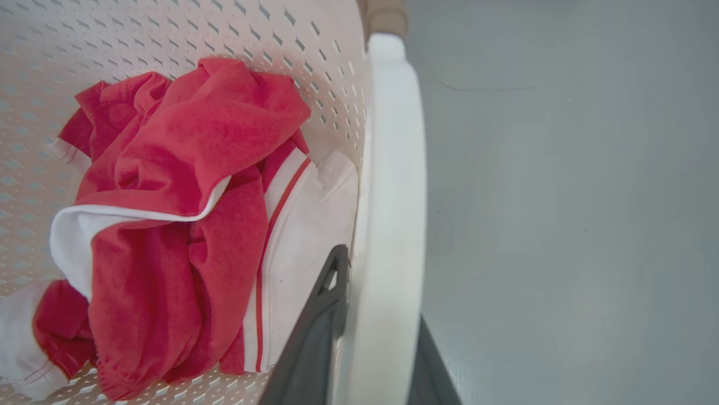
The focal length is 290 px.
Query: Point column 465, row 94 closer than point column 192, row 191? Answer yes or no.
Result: no
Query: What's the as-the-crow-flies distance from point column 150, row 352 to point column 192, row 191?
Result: 7.4cm
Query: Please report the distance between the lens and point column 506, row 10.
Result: 22.6cm
